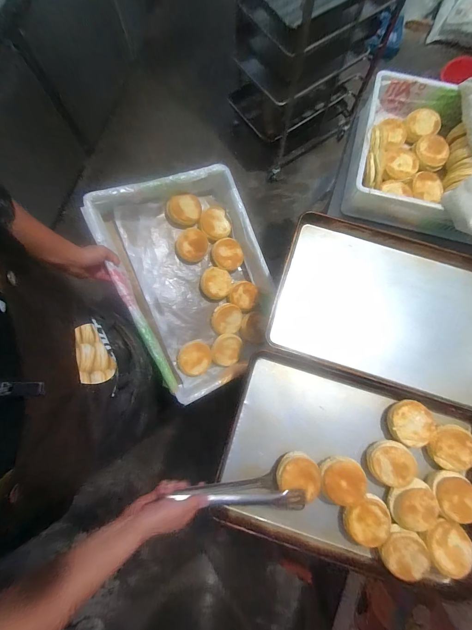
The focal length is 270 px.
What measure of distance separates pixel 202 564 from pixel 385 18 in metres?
2.673

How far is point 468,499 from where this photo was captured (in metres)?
0.613

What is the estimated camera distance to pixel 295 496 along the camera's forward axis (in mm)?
605

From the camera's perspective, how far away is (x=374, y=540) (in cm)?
60.3

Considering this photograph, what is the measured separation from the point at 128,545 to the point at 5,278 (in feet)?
1.450

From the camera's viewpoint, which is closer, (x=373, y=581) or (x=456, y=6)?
(x=373, y=581)

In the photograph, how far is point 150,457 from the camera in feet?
4.865

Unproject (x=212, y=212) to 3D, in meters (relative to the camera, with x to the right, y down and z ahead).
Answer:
(-0.074, -0.327, 0.873)

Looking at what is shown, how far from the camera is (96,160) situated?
1.655m

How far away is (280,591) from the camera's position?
129.8 centimetres

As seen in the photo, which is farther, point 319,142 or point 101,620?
point 319,142

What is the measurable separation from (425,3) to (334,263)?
7.541 ft

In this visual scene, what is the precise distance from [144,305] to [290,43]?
3.884ft

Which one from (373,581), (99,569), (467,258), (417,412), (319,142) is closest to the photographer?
(99,569)

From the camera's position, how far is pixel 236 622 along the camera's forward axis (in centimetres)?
129.8

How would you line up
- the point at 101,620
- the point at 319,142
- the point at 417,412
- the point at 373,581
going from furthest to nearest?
the point at 319,142, the point at 101,620, the point at 373,581, the point at 417,412

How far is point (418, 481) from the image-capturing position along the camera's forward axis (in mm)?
637

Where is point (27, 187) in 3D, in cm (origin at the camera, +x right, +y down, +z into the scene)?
(-112.7, -69.0, 148.8)

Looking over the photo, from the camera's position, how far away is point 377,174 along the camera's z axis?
2.304ft

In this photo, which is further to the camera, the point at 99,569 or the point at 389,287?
the point at 389,287

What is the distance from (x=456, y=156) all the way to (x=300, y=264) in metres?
0.528

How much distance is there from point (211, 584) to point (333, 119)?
2563mm

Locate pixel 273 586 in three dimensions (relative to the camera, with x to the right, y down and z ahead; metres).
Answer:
(0.178, 1.298, 1.314)
